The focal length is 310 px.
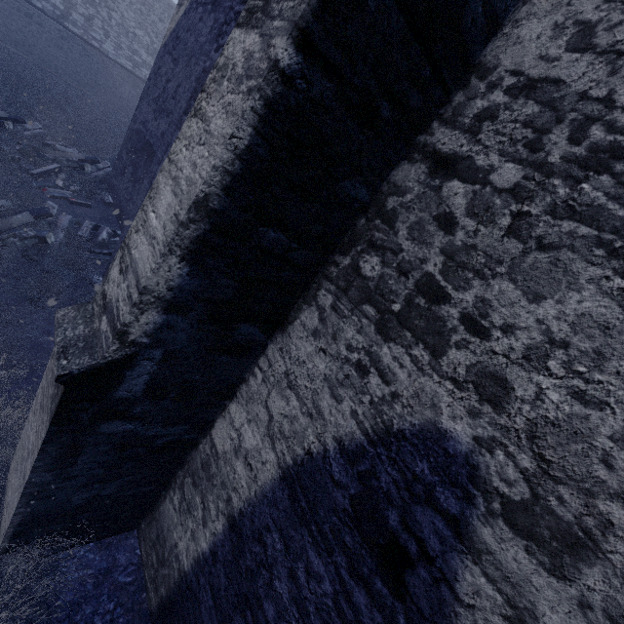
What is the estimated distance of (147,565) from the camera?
3.07m

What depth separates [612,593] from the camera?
3.49 ft

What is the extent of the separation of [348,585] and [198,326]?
5.59 ft

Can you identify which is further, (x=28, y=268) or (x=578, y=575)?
(x=28, y=268)

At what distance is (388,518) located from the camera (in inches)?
63.3

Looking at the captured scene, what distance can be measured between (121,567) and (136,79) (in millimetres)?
30461

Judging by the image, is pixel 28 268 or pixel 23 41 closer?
pixel 28 268

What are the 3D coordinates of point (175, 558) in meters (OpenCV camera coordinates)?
(-1.22, 2.20, 2.79)

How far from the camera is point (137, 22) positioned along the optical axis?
23.6 meters

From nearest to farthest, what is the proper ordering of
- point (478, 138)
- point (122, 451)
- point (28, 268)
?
point (478, 138)
point (122, 451)
point (28, 268)

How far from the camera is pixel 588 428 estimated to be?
3.87 feet

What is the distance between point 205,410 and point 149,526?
5.33ft

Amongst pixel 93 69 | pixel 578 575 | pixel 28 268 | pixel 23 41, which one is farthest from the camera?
pixel 93 69

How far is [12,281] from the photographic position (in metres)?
4.71

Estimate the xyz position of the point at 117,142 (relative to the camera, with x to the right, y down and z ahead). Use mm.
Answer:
(-9050, -7870, 14516)

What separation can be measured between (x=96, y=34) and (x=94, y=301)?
29817 millimetres

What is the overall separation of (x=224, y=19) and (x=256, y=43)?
4.21 metres

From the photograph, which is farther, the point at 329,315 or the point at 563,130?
the point at 329,315

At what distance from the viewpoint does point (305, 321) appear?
7.41 ft

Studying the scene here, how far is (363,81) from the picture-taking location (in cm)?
154

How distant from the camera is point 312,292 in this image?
2268 millimetres

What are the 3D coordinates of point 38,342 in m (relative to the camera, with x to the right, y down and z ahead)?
(-3.60, 0.40, 4.10)

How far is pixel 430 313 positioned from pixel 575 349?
0.61 m
